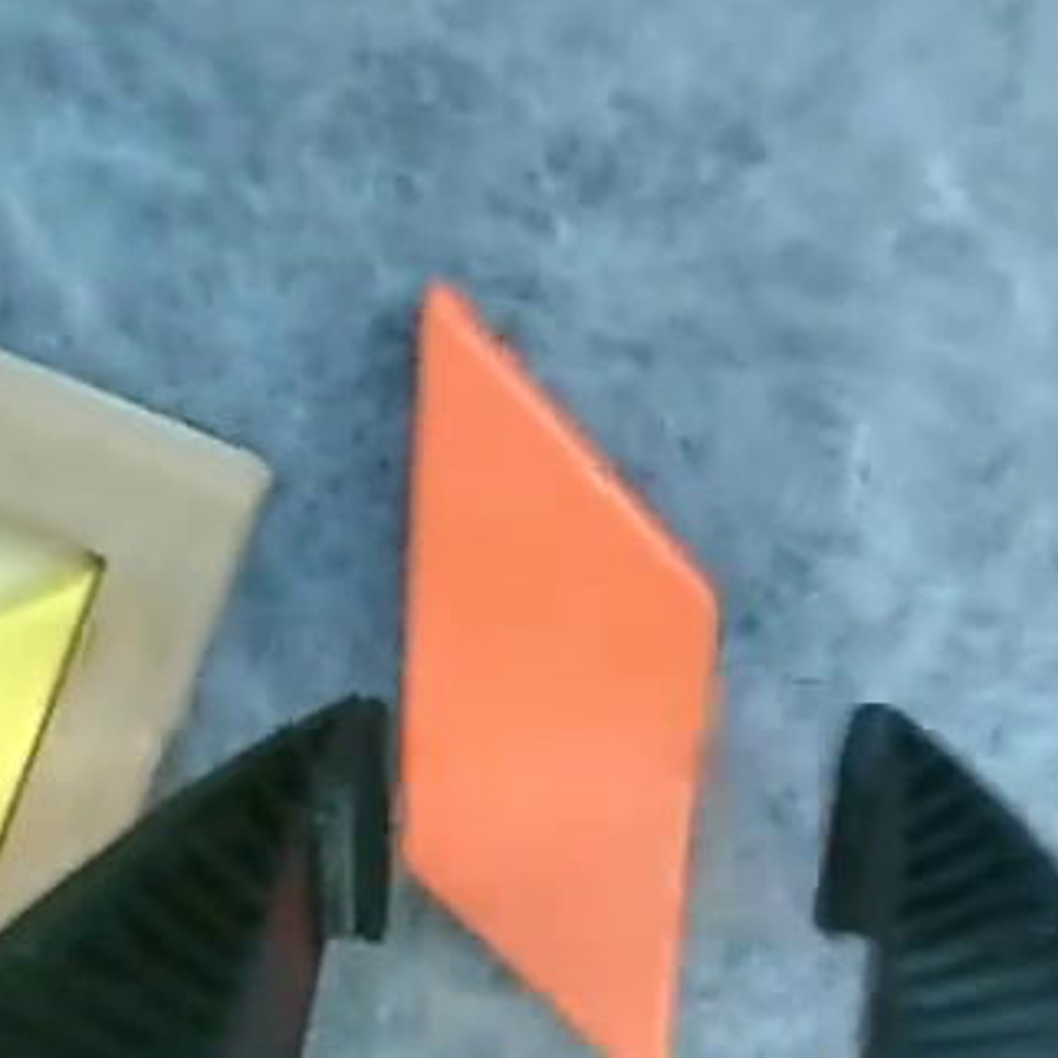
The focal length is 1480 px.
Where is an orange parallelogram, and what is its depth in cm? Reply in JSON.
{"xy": [563, 622], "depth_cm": 12.2}
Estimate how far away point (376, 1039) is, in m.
0.143
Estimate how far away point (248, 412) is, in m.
0.126
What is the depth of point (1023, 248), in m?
0.121
